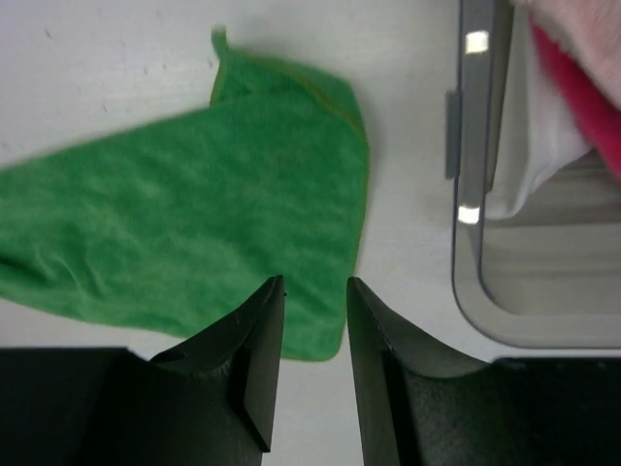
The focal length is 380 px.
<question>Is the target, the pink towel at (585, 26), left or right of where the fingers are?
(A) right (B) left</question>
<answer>(A)</answer>
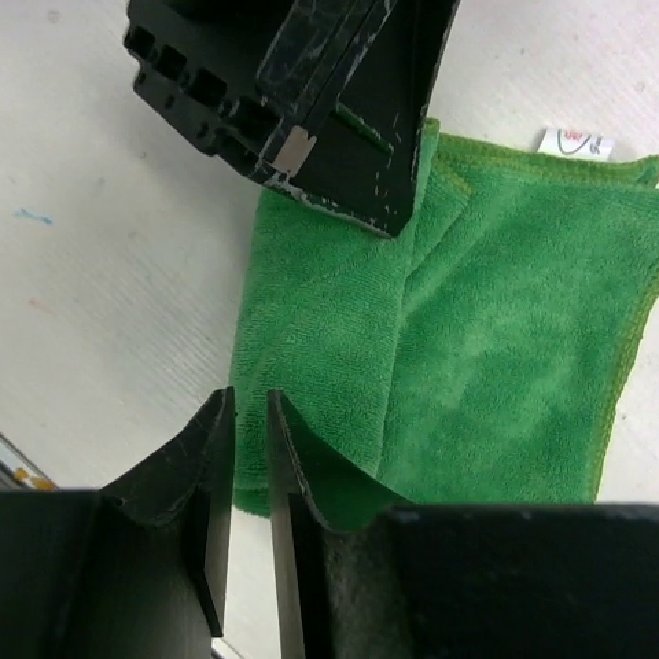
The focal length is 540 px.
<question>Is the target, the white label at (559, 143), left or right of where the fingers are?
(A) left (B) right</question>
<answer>(B)</answer>
